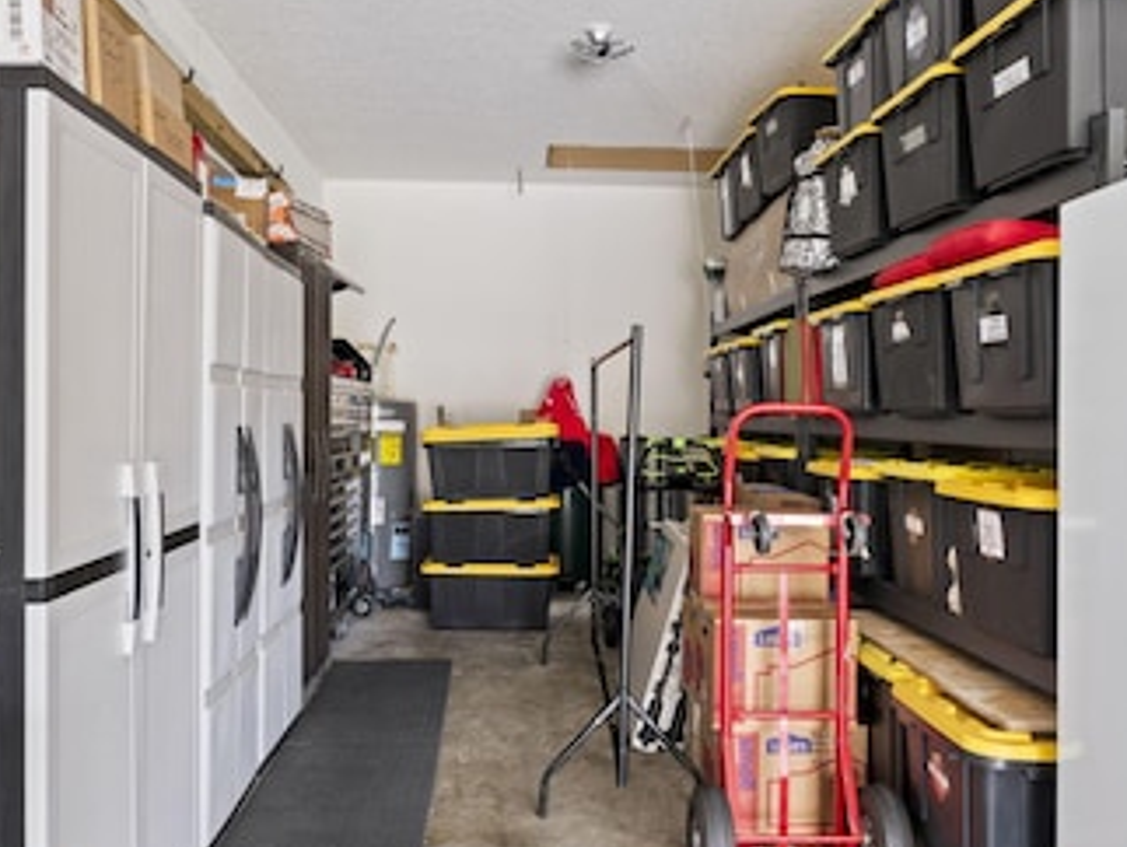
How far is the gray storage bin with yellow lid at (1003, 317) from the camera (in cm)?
195.9
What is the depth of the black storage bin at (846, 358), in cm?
286.7
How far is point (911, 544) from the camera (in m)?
2.455
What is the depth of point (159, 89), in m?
2.189
